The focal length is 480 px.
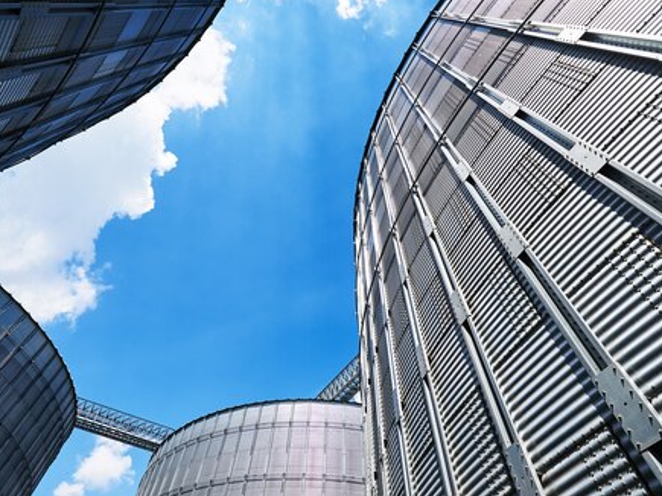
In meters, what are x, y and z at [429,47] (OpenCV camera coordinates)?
(3.67, -7.41, 17.78)

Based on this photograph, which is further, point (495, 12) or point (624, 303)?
point (495, 12)

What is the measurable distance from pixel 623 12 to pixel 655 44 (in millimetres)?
1441

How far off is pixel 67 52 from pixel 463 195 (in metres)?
8.87

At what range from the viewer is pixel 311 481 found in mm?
20686

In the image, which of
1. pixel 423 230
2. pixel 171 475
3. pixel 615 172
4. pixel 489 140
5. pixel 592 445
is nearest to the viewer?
pixel 592 445

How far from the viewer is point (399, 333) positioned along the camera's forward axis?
472 inches

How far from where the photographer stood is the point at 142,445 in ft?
143

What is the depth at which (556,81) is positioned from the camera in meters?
8.37

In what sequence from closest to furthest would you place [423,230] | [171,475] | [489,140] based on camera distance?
[489,140] → [423,230] → [171,475]

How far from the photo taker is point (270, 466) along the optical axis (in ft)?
70.7

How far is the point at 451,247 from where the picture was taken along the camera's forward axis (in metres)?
9.86

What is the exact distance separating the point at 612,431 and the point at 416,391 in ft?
17.3

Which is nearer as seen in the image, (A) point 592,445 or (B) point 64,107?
(A) point 592,445

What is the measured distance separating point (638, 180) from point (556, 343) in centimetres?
219

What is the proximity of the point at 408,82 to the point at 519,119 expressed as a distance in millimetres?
10246

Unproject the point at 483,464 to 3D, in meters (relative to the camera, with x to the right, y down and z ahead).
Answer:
(2.12, 3.02, 6.80)

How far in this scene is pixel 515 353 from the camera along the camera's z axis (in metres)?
6.80

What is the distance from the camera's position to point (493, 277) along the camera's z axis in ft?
26.1

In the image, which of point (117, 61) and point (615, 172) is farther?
point (117, 61)

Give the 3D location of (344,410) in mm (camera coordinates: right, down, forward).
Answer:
(701, 8189, 24550)

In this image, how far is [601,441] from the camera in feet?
16.5

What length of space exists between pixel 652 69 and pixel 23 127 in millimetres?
12701
